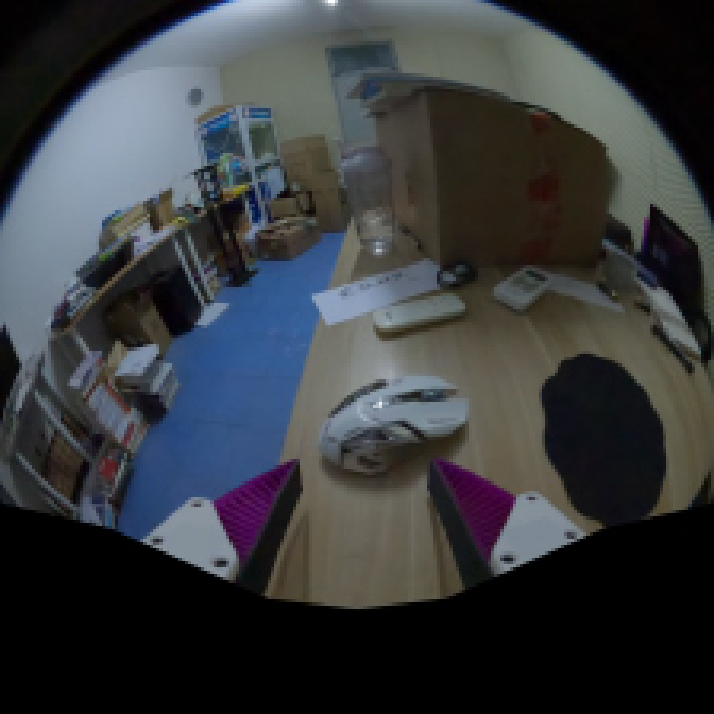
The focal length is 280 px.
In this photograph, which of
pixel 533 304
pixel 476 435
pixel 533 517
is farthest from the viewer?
pixel 533 304

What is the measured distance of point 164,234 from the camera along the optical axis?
4.879 ft

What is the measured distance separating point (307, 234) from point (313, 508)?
2.72 metres

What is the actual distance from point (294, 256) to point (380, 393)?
251.3 cm

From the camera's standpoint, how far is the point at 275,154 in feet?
8.85

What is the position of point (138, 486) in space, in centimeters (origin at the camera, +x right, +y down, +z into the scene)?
(-108.3, 64.2, 92.0)

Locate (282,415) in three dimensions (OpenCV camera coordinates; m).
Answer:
(-0.331, 0.262, 1.178)

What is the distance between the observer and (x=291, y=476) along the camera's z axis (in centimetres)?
13.5

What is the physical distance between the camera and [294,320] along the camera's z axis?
1711 mm

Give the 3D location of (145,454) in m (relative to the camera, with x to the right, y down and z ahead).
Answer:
(-1.114, 0.513, 1.064)

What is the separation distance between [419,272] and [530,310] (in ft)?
0.64

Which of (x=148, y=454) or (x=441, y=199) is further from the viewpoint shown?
(x=148, y=454)

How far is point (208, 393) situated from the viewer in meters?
1.33

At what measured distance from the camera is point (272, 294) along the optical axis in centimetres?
201.3

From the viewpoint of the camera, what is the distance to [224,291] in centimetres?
223.3

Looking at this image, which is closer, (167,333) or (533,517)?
(533,517)

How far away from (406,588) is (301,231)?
2.74m

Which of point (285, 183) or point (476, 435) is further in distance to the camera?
point (285, 183)

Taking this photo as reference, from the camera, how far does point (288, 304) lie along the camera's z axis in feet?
6.12

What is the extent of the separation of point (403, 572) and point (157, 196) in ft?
8.45

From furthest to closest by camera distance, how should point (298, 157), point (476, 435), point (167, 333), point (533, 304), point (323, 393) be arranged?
point (298, 157) > point (167, 333) > point (533, 304) > point (323, 393) > point (476, 435)

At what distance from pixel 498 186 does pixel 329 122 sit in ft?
11.27

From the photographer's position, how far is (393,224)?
506mm
